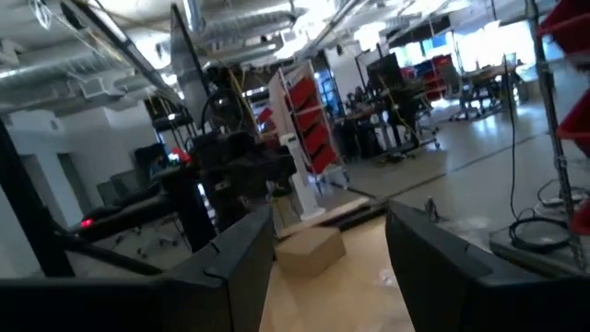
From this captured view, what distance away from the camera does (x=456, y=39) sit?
468.7 cm

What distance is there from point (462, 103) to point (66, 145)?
6.314m

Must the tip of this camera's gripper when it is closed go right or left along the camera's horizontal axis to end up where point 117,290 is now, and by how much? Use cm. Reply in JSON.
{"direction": "left", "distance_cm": 3.2}

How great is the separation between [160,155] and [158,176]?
402.1 cm

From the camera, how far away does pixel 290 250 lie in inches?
23.86

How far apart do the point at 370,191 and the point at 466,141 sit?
5.494 ft

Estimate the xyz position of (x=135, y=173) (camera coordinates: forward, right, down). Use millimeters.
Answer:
(4196, -2284, 95)

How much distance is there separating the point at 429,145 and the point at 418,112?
19.59 inches

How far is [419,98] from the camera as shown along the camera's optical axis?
161.50 inches

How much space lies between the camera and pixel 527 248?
1590 millimetres

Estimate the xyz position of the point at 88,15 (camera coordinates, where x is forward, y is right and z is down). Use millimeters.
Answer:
(2883, -2047, -1478)

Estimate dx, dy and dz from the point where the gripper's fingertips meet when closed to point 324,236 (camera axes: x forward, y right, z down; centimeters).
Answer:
(50.9, 4.3, 12.4)

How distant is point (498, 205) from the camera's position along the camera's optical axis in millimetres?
2101

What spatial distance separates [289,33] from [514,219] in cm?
444.4

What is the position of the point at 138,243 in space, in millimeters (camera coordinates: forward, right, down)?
(3844, -2059, 979)

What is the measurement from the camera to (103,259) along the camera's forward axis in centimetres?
62.4

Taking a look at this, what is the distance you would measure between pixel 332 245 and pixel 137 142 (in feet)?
16.566

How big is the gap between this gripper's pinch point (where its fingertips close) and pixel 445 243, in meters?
0.045

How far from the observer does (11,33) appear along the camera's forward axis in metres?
3.447

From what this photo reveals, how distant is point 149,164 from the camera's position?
14.785 feet

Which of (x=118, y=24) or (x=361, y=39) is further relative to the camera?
(x=361, y=39)

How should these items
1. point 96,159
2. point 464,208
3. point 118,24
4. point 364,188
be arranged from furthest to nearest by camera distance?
point 96,159
point 118,24
point 364,188
point 464,208

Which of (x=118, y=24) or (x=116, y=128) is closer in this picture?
(x=118, y=24)

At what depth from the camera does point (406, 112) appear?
415.4 centimetres

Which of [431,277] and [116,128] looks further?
[116,128]

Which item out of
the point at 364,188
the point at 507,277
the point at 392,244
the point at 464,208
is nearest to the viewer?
the point at 507,277

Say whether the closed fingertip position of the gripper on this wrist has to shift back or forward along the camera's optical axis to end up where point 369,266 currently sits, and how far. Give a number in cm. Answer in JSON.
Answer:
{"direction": "forward", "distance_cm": 44.0}
